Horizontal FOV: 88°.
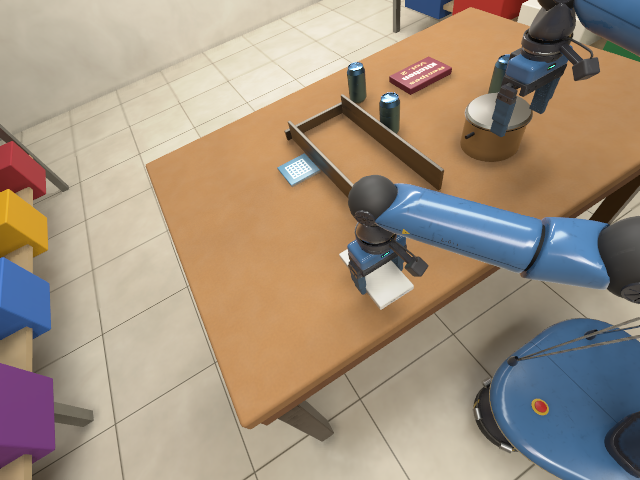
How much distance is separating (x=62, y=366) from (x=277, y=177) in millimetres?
1642

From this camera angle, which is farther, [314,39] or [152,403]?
[314,39]

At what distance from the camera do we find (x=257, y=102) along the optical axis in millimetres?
2887

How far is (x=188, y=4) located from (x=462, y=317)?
384.0 centimetres

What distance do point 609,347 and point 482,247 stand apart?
1081mm

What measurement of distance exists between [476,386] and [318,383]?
0.97 meters

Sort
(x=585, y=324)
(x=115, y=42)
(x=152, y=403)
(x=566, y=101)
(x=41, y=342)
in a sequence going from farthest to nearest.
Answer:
(x=115, y=42) > (x=41, y=342) > (x=152, y=403) > (x=585, y=324) > (x=566, y=101)

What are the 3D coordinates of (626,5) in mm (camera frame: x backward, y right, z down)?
(-443, 410, -314)

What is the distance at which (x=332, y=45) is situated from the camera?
325.5cm

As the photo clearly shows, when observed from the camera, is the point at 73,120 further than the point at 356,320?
Yes

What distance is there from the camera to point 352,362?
0.74 metres

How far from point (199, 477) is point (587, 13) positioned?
1759 mm

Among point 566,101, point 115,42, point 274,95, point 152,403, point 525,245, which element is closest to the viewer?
point 525,245

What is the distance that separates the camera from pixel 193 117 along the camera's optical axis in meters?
2.93

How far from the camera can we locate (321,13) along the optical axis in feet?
12.28

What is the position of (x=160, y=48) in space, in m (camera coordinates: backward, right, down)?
(-3.471, -1.671, -2.007)

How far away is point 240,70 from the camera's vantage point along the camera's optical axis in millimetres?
3287

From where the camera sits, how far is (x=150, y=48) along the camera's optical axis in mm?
3428

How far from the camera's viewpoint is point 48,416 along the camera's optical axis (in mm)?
1268

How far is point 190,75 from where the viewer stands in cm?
341.4

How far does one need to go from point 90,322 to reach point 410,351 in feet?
5.67

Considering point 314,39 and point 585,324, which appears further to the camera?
point 314,39

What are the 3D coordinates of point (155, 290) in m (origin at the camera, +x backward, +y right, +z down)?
(-1.903, -0.945, 0.290)
